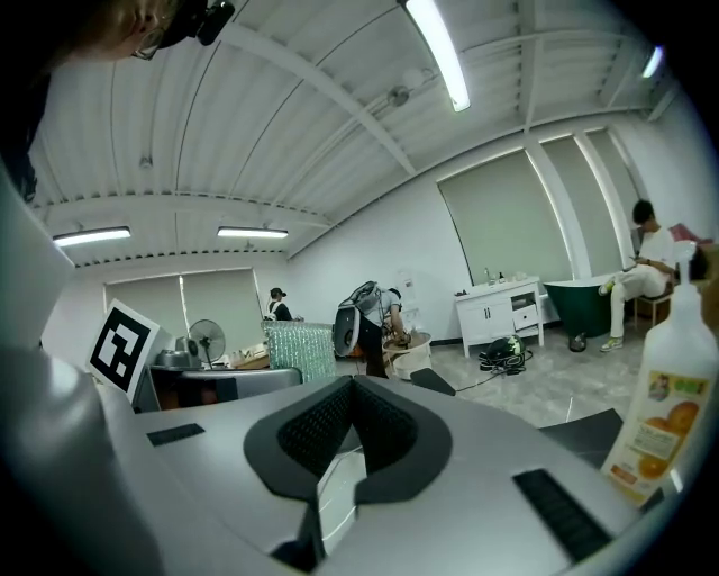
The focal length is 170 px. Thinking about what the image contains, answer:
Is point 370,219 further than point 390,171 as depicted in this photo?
Yes

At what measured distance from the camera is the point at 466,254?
6.858 feet

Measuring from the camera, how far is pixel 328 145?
1.473 metres

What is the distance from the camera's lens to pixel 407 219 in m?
2.461

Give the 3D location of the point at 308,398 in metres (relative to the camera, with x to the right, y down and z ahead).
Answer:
(-0.024, 0.054, 0.075)

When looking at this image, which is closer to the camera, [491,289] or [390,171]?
[491,289]

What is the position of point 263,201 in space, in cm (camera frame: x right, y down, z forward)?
(-133.9, -129.2, 210.0)

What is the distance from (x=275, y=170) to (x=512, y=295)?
119.69 inches

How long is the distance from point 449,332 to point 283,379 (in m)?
2.613

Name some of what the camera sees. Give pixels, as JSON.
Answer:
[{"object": "glass pot lid", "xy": [335, 478]}]

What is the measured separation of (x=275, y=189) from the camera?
195.4cm

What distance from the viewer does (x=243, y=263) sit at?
10.744 feet

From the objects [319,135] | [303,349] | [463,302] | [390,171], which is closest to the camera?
[303,349]

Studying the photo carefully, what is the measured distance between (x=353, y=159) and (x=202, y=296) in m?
3.490

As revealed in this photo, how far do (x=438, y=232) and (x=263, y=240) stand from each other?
3261 millimetres

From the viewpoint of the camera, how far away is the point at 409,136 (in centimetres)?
157.5

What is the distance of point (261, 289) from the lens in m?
3.539

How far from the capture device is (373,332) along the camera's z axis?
1394 millimetres
